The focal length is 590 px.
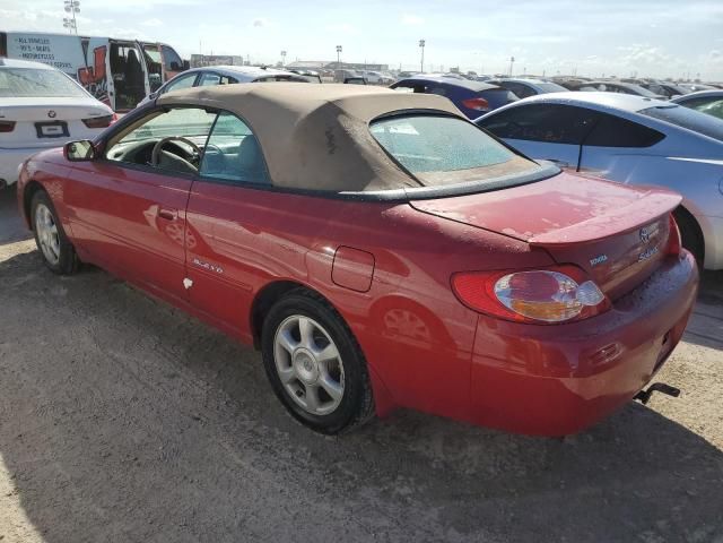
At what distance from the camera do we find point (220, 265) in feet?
9.59

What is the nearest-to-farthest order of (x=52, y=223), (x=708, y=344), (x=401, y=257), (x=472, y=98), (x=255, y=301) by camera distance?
(x=401, y=257), (x=255, y=301), (x=708, y=344), (x=52, y=223), (x=472, y=98)

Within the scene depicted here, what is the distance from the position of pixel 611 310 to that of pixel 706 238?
279 centimetres

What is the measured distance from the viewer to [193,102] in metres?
3.25

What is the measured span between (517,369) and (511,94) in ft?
30.0

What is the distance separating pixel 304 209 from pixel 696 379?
236 cm

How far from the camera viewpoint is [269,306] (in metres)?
2.87

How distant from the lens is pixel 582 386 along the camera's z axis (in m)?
1.99

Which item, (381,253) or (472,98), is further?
(472,98)

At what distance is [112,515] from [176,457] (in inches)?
14.8

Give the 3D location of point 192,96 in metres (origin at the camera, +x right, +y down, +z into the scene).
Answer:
(-0.94, -0.97, 3.29)

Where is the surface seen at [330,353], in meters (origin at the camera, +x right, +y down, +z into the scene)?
(-0.14, 0.36, 2.58)

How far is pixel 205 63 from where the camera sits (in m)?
56.5

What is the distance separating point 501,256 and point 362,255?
54cm

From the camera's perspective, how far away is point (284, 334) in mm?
2754

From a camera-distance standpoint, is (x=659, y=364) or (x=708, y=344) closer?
(x=659, y=364)

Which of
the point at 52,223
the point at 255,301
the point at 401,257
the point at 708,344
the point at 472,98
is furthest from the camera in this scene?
the point at 472,98

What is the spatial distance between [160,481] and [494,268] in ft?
5.22

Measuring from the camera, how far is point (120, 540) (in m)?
2.12

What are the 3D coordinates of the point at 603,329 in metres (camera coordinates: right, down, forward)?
(0.84, 0.20, 2.04)

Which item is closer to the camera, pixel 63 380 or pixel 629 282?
pixel 629 282

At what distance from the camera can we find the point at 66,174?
411 centimetres

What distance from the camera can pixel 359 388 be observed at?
2.48 metres
